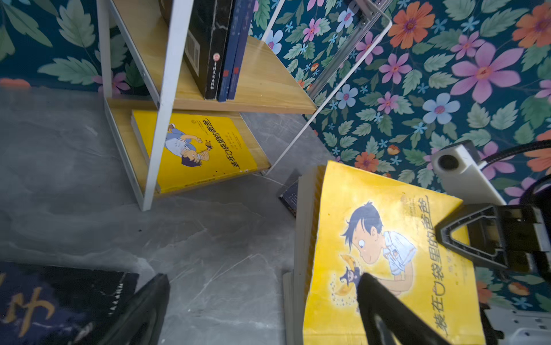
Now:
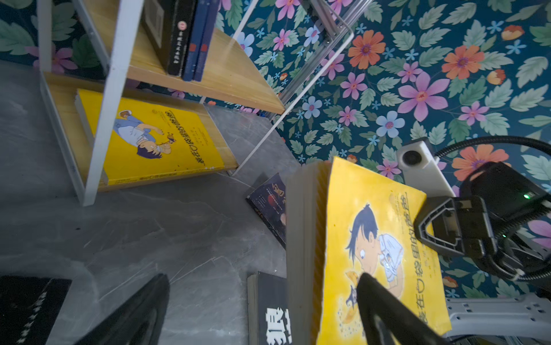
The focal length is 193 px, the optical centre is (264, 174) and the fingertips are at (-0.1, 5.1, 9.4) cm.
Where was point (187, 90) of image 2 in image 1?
[222, 109]
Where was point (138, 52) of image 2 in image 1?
[180, 84]
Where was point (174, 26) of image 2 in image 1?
[209, 58]
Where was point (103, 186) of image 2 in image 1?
[157, 194]
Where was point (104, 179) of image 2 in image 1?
[157, 188]
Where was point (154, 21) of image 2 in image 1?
[192, 53]
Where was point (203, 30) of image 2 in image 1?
[235, 55]
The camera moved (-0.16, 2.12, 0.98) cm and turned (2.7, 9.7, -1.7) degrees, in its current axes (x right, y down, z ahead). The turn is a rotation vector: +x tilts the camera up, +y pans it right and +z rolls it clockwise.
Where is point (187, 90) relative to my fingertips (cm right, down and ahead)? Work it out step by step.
In image 1: (222, 109)
Lens distortion: small
With the camera's turn undone = (222, 109) rotated by (-2.7, -9.7, 1.7) degrees = (189, 114)
Shift in y = 114 - 90 = 24 px
Pixels from centre = 114 - 174 = -60 px
Depth = (focal length * move down - pixels from centre * move ahead) / shift = (193 * 2.12 - (-60) * 0.98) / 24 = (409.16 - (-58.8)) / 24 = 467.96 / 24 = 19.5 cm
Right of the camera ≈ -7.8 cm
Down from the camera ≈ -7.9 cm
Offset = (right, down, depth) - fingertips = (-7.8, -7.9, 19.5) - (-0.1, 5.1, 9.4) = (-7.7, -13.0, 10.1) cm
Between the fingers? no
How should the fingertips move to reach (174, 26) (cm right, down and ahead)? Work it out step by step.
In image 1: (209, 58)
Lens distortion: small
With the camera's turn undone = (209, 58) rotated by (-2.7, -9.7, 1.7) degrees = (177, 61)
Shift in y = 61 - 26 = 35 px
Pixels from centre = 61 - 174 = -113 px
Depth = (focal length * move down - pixels from centre * move ahead) / shift = (193 * 2.12 - (-113) * 0.98) / 35 = (409.16 - (-110.74)) / 35 = 519.9 / 35 = 14.9 cm
Right of the camera ≈ -7.0 cm
Down from the camera ≈ -10.8 cm
Offset = (right, down, depth) - fingertips = (-7.0, -10.8, 14.9) - (-0.1, 5.1, 9.4) = (-6.9, -15.9, 5.5) cm
Between the fingers? no
